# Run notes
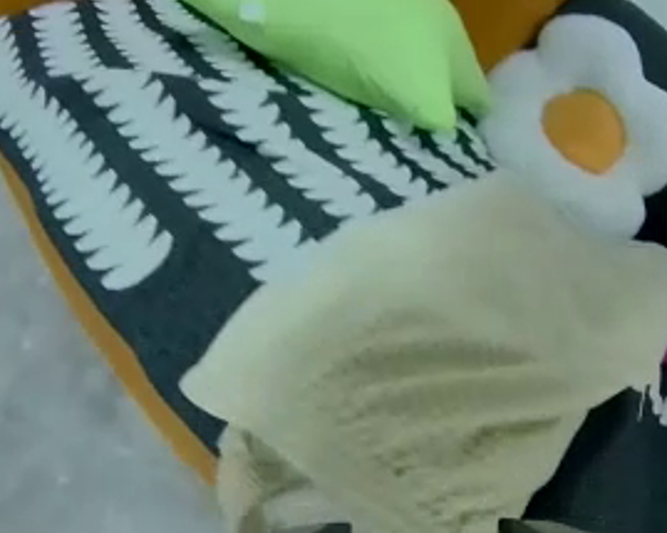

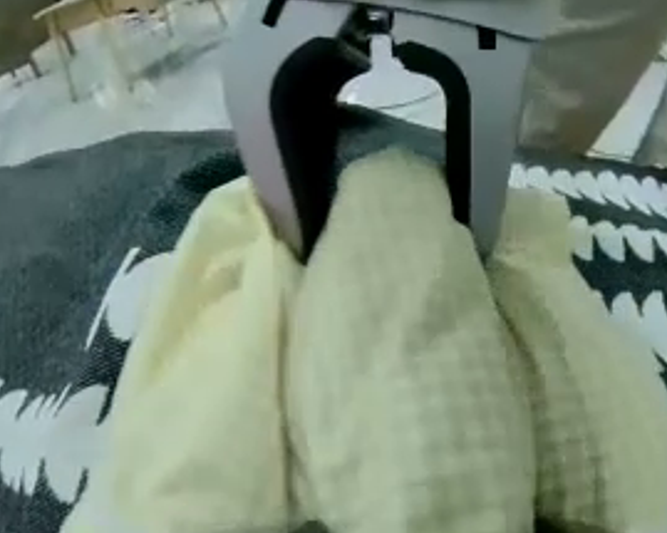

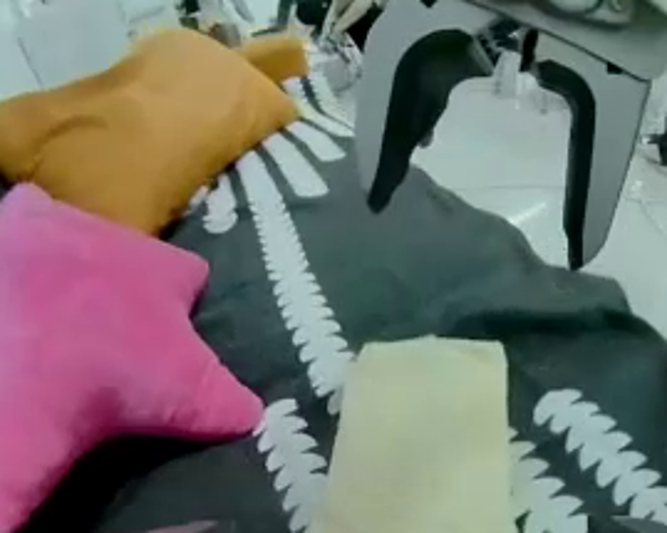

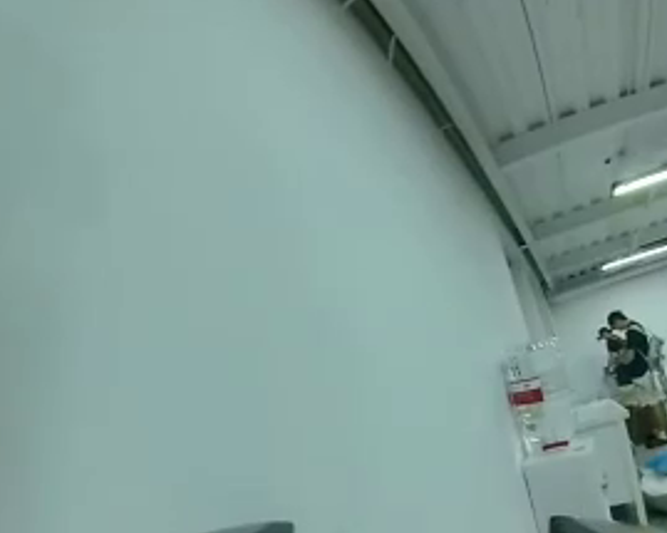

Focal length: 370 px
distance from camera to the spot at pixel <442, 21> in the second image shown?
118 millimeters.

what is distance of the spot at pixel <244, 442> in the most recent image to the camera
421 millimeters.

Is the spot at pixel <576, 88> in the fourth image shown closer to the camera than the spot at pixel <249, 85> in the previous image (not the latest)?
No.

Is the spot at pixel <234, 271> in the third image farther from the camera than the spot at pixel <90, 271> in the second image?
Yes.

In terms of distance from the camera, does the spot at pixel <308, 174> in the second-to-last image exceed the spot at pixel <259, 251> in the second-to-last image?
Yes.

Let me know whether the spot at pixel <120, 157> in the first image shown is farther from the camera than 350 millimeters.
No.

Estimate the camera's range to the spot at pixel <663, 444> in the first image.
226 millimeters.

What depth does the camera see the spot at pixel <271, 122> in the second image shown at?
141 millimeters.

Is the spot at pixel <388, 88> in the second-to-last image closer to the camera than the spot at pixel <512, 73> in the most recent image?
Yes.

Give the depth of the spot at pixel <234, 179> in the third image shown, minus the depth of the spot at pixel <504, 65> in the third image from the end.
534 millimeters.

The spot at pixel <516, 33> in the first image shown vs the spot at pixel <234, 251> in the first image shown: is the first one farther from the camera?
Yes.

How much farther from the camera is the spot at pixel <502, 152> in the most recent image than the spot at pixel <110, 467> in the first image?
2284 millimeters.

